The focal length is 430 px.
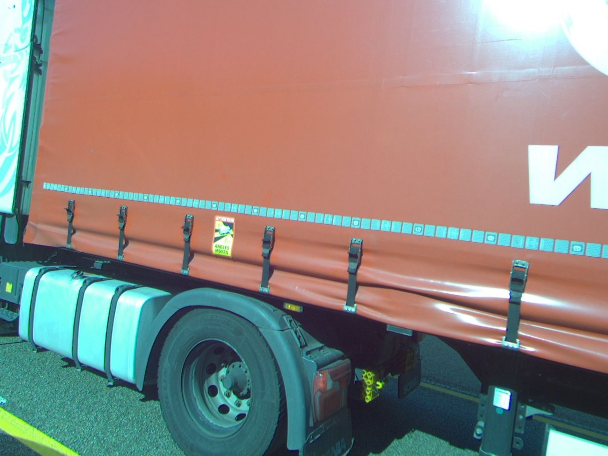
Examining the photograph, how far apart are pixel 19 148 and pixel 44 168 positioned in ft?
1.27

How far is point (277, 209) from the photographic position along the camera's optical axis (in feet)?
7.86

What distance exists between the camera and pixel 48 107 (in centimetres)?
437

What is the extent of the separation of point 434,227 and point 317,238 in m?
0.96

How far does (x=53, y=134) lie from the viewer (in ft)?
13.7

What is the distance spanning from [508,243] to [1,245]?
178 inches

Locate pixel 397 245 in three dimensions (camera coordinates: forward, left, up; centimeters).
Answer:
(258, -56, -10)

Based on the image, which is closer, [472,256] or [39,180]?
[472,256]

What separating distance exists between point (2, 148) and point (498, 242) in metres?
4.46

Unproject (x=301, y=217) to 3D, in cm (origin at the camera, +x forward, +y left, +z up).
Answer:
(285, 2, 6)

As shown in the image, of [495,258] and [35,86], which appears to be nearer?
[495,258]

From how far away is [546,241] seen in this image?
1.85m

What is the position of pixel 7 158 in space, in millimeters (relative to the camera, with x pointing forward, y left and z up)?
(4087, 2833, 639)

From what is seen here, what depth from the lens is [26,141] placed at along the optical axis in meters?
3.96

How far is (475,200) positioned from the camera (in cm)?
240

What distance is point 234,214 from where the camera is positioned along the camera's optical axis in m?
2.66

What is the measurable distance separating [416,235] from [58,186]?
3.02 m

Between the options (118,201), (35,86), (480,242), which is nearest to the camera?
(480,242)

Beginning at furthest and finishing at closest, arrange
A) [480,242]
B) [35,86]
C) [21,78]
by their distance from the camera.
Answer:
[21,78]
[35,86]
[480,242]

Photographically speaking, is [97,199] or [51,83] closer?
[97,199]

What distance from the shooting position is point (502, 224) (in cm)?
232

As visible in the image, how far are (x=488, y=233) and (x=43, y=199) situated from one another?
4247mm

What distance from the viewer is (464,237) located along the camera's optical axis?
242 centimetres
